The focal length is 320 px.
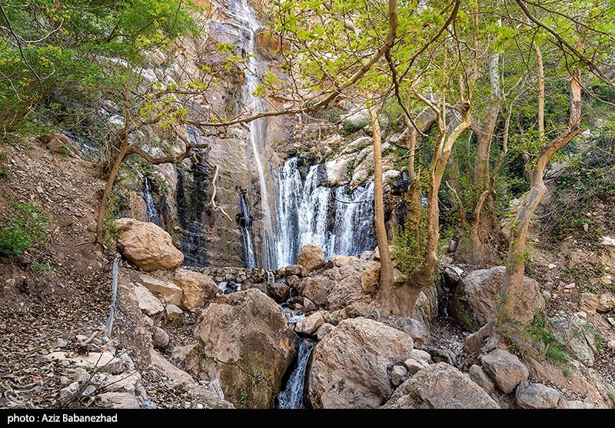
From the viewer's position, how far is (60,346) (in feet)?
11.8

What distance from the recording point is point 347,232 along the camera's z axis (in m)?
12.4

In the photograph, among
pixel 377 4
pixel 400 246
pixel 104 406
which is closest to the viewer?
pixel 104 406

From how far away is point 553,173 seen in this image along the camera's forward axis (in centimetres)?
1010

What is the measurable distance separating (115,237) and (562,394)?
8783 mm

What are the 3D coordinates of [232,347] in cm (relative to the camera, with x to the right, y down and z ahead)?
(-130, 232, 550)

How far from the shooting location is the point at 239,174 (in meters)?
14.2

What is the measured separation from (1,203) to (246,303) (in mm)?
4391

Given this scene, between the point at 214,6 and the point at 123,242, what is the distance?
16.7m

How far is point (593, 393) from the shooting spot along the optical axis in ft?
17.5

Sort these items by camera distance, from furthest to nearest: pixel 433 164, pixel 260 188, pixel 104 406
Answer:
pixel 260 188 > pixel 433 164 > pixel 104 406

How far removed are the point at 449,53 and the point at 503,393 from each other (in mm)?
5549

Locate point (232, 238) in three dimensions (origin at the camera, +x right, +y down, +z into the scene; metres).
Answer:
(-2.98, 0.98, 12.64)

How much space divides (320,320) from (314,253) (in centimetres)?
324

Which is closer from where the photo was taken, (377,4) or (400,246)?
(377,4)

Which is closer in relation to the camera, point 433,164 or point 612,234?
point 433,164

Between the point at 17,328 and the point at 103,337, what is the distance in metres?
0.91

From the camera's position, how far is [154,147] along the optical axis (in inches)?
437

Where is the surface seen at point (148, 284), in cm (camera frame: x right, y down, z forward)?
(-327, 146, 655)

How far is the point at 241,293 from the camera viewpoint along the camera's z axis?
21.2 ft

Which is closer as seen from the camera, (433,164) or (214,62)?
(433,164)

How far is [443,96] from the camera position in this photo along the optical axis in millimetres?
5641

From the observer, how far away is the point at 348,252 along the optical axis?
12172 mm
